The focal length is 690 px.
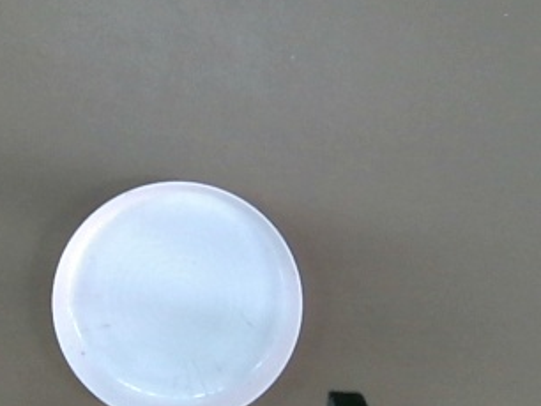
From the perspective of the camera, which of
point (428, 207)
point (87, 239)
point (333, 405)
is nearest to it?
point (333, 405)

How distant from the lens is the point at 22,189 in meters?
0.500

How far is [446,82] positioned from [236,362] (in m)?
0.264

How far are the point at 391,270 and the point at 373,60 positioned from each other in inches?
6.26

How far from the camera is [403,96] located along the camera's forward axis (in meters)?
0.521

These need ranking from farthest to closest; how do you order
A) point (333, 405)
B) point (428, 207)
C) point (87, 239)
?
point (428, 207) → point (87, 239) → point (333, 405)

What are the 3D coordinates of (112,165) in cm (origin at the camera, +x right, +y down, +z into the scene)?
(-11.9, -2.8, 50.5)

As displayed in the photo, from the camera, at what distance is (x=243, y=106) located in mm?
509

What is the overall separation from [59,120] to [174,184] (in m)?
0.100

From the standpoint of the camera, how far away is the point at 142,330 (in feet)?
1.715

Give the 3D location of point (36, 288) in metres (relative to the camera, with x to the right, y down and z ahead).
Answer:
(-0.180, 0.066, 0.512)

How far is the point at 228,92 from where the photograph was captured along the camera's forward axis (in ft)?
1.661

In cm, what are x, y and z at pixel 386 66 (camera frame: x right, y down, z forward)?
(8.5, -10.2, 51.6)

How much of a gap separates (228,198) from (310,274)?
89 mm

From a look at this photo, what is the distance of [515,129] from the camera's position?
534 millimetres

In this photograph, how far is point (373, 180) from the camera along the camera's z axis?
52.8 cm

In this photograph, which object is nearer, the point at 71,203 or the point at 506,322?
the point at 71,203

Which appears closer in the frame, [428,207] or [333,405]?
[333,405]

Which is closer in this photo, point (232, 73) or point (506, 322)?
point (232, 73)

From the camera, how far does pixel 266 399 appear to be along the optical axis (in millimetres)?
544

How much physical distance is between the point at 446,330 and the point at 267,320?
138 millimetres

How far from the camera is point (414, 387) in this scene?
555 mm

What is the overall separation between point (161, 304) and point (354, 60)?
0.764 feet
